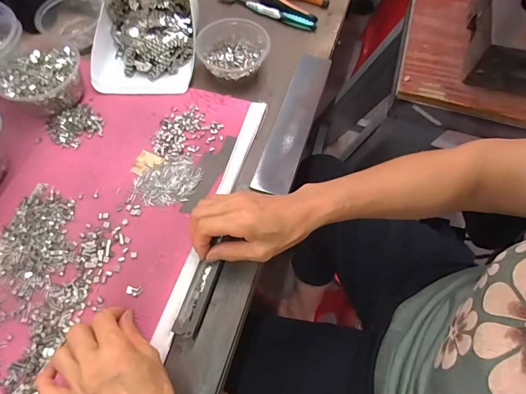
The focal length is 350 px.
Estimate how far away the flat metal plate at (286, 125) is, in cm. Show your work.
Edges: (318, 57), (266, 193)
Actual size ≈ 20.7 cm
Apparent size = √((318 - 266)² + (193 - 57)²) = 146 px
Distance = focal length · actual size / apparent size = 350 · 20.7 / 146 = 49.6 cm
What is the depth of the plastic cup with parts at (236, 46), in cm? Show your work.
Edges: (194, 50), (270, 50)
Actual size ≈ 11.3 cm
Apparent size = 270 - 194 = 76 px
Distance = focal length · actual size / apparent size = 350 · 11.3 / 76 = 52.0 cm
